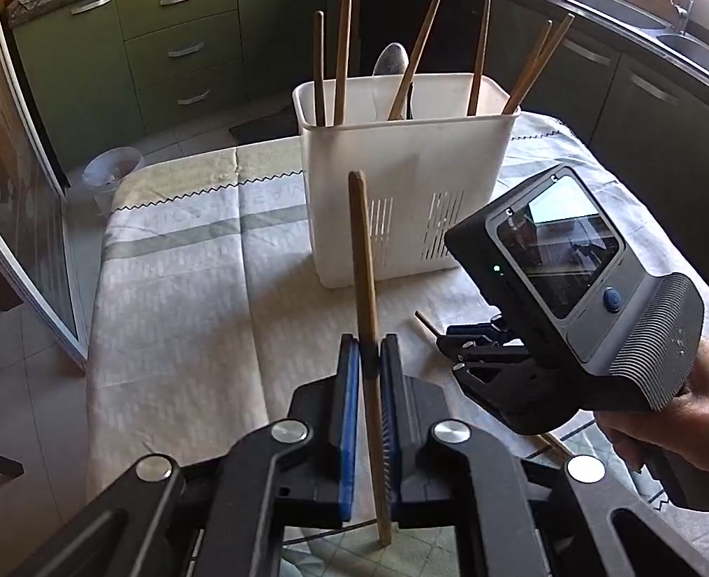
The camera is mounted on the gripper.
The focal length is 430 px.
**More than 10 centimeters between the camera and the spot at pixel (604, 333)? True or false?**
True

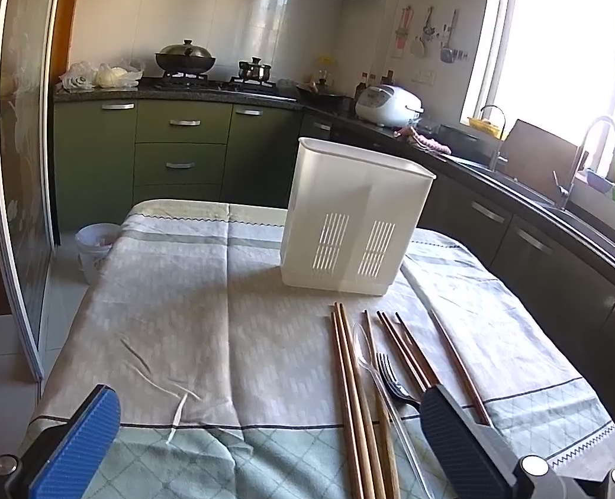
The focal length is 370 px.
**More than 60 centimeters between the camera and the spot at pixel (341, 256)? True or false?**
False

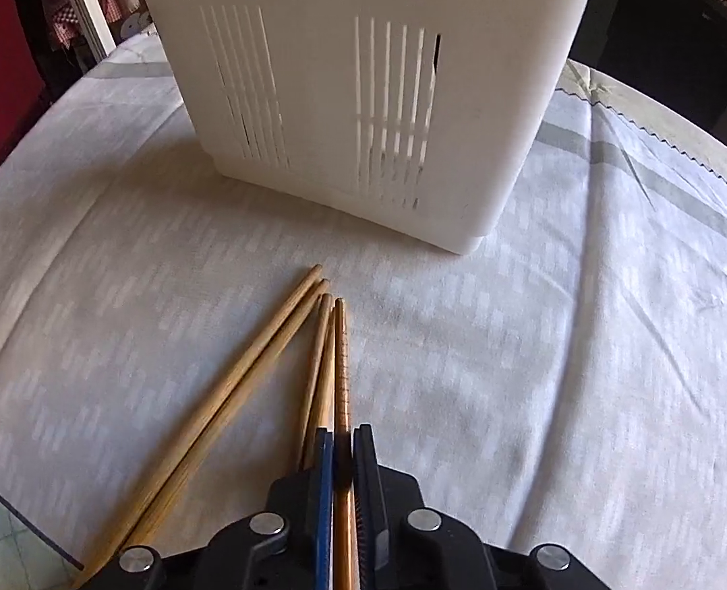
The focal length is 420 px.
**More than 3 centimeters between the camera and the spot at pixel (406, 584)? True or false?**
True

